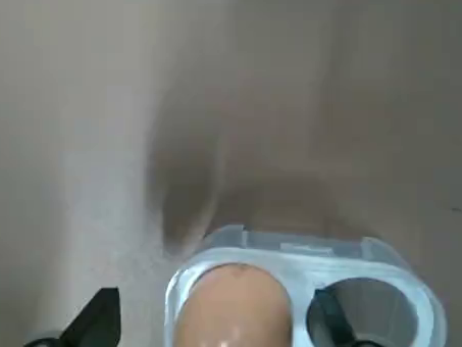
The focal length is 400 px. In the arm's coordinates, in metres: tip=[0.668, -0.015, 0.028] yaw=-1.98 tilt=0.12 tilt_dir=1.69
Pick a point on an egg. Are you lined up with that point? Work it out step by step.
Egg: pixel (228, 341)
Where the gripper would land: (218, 301)
Error right in the picture ≈ 0.008 m
Error up in the picture ≈ 0.004 m
Picture right, in the arm's axes = (cos(yaw), sin(yaw)) = (cos(-1.98), sin(-1.98)) = (-0.398, -0.917)
Picture up, in the arm's axes = (-sin(yaw), cos(yaw)) = (0.917, -0.398)
Move = error right × picture right + error up × picture up = 0.008 × (-0.398, -0.917) + 0.004 × (0.917, -0.398) = (0.000, -0.009) m
Target = tip + move = (0.668, -0.015) + (0.000, -0.009) = (0.668, -0.024) m
Distance to move = √(0.000² + (-0.009)²) = 0.009 m
Lined up (within 0.02 m)? 0.009 < 0.02, so yes
